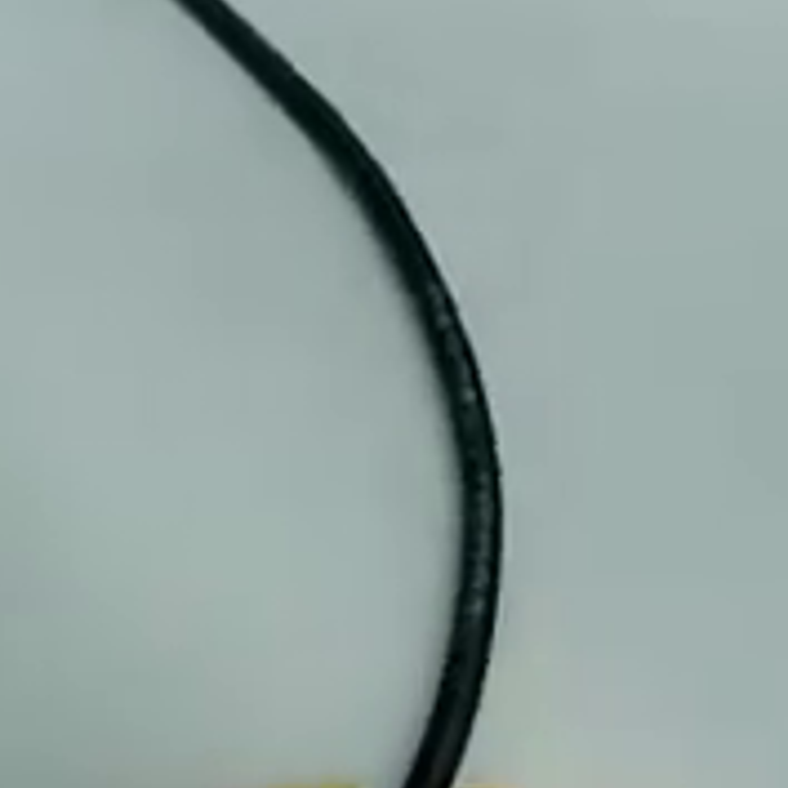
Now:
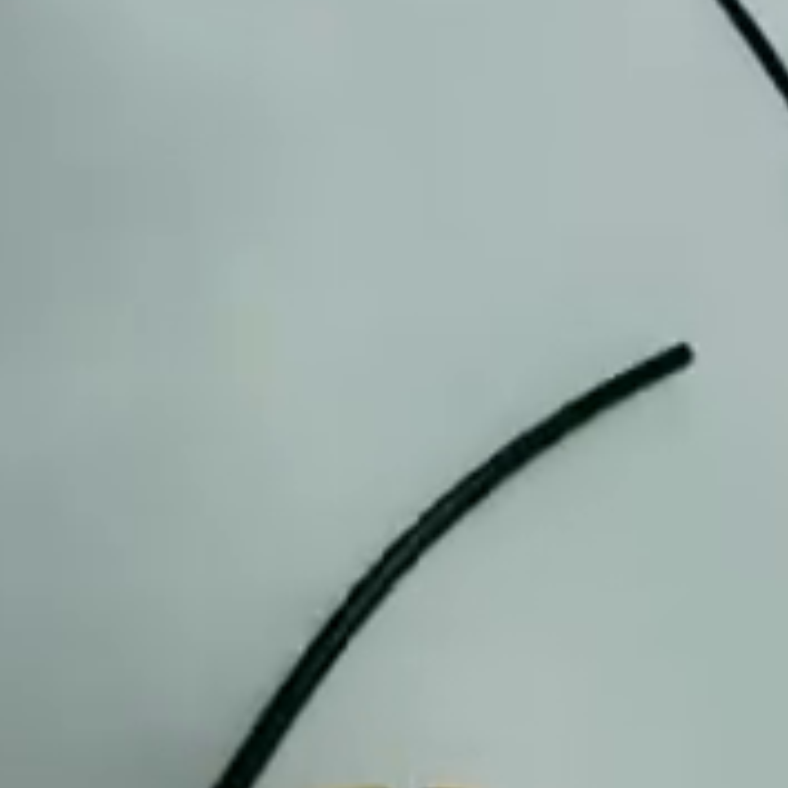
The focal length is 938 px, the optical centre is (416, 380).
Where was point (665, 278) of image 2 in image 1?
out of view
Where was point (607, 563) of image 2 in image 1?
out of view
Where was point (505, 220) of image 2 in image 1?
out of view
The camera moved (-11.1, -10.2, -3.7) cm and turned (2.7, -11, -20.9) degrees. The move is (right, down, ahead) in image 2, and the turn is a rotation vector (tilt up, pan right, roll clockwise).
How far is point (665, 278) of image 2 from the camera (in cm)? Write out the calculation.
Match in image 1: out of view, so can't triangulate
Depth by eye ~ 26.5 cm
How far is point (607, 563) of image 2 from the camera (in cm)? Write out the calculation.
Match in image 1: out of view, so can't triangulate
Depth by eye ~ 21.5 cm
